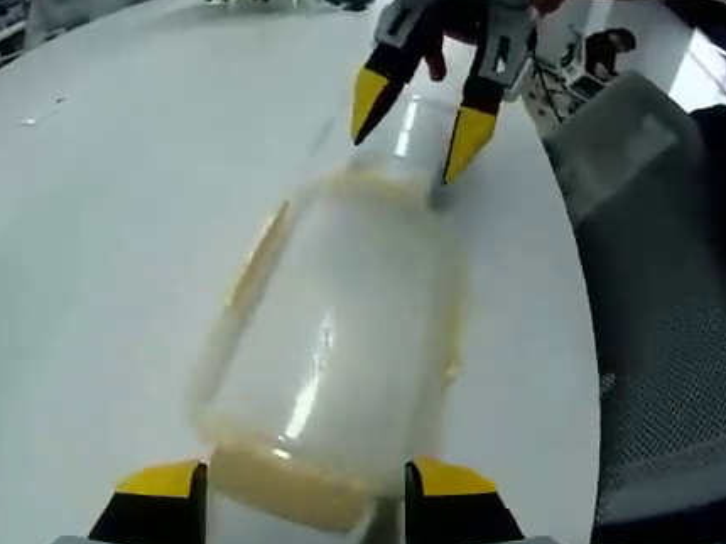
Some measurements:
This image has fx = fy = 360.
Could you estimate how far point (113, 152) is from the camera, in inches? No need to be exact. ~9 inches
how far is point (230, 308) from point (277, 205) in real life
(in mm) ~81 millimeters
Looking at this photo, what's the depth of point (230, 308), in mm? ~168 millimeters
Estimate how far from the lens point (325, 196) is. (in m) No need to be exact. ~0.23 meters
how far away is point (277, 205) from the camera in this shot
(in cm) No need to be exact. ~22 centimeters
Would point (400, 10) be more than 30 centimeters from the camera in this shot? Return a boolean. False
